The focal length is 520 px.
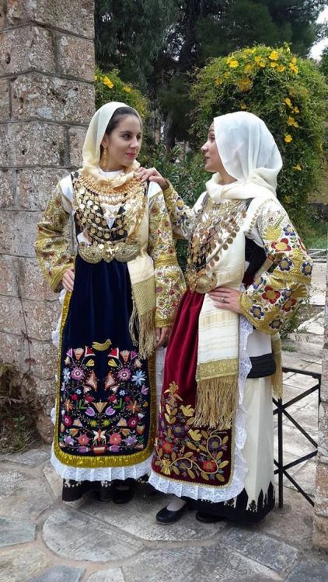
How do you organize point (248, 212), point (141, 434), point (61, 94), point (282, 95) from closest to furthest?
point (248, 212) → point (141, 434) → point (61, 94) → point (282, 95)

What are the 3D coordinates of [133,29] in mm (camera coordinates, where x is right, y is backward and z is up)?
(-834, -14156, 7106)

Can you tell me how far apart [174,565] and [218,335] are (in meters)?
1.01

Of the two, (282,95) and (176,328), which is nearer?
(176,328)

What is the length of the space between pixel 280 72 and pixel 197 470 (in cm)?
380

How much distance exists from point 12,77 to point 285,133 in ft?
8.93

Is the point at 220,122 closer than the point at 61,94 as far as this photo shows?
Yes

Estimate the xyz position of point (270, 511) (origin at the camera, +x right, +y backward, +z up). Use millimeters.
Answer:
(547, -2666, -1131)

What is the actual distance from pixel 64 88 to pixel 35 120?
0.30 meters

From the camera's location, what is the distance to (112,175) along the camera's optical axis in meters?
2.54

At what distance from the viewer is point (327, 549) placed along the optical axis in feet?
7.46

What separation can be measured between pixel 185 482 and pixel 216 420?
1.25 feet

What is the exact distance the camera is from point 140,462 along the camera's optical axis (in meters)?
2.63

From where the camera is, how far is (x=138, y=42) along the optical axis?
1435 cm

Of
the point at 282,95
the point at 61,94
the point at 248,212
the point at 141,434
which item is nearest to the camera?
the point at 248,212

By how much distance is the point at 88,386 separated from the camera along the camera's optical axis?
100 inches

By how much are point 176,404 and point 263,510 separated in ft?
2.19

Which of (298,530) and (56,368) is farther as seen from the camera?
(56,368)

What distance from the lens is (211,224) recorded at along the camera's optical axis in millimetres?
2336

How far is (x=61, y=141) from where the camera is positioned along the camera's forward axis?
327cm

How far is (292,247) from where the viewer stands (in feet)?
6.92

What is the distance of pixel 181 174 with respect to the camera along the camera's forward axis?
4.52 metres

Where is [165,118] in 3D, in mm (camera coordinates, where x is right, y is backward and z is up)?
(69, -18516, 6145)
